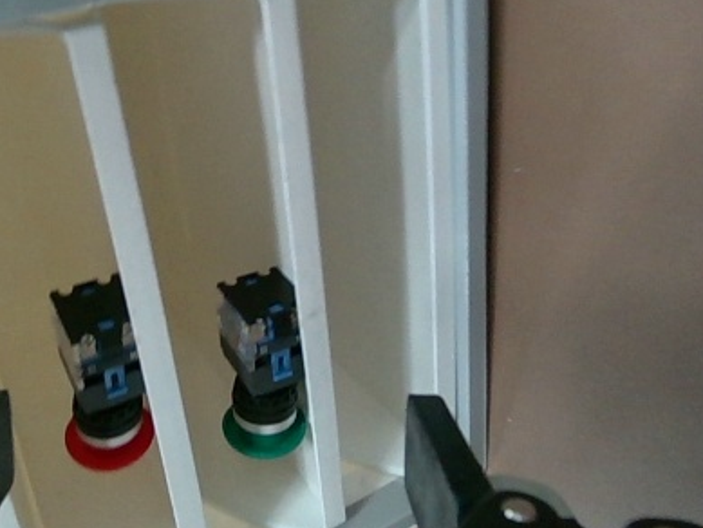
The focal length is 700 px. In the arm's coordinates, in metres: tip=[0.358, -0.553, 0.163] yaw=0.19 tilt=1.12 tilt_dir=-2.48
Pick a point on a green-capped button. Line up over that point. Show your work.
Green-capped button: pixel (264, 416)
Where the gripper would land: (662, 230)
Gap right in the picture ≈ -0.079 m
Gap up in the picture ≈ -0.105 m
Picture right, in the arm's axes = (cos(yaw), sin(yaw)) = (cos(0.19), sin(0.19)) = (0.982, 0.189)
Picture up, in the arm's axes = (-sin(yaw), cos(yaw)) = (-0.189, 0.982)
Move = gap right * picture right + gap up * picture up = -0.079 * (0.982, 0.189) + (-0.105) * (-0.189, 0.982) = (-0.058, -0.118) m
New position = tip + move = (0.358, -0.553) + (-0.058, -0.118) = (0.300, -0.671) m
Distance to move = sqrt((-0.058)^2 + (-0.118)^2) = 0.131 m
Lined up before moving (within 0.02 m)? 0.131 >= 0.02, so no
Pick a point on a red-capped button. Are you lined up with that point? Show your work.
Red-capped button: pixel (105, 424)
Where the gripper would land: (662, 230)
Gap right in the picture ≈ -0.098 m
Gap up in the picture ≈ -0.093 m
Picture right, in the arm's axes = (cos(yaw), sin(yaw)) = (cos(0.19), sin(0.19)) = (0.982, 0.189)
Picture up, in the arm's axes = (-sin(yaw), cos(yaw)) = (-0.189, 0.982)
Move = gap right * picture right + gap up * picture up = -0.098 * (0.982, 0.189) + (-0.093) * (-0.189, 0.982) = (-0.079, -0.110) m
New position = tip + move = (0.358, -0.553) + (-0.079, -0.110) = (0.279, -0.663) m
Distance to move = sqrt((-0.079)^2 + (-0.110)^2) = 0.135 m
Lined up (within 0.02 m)? 0.135 >= 0.02, so no
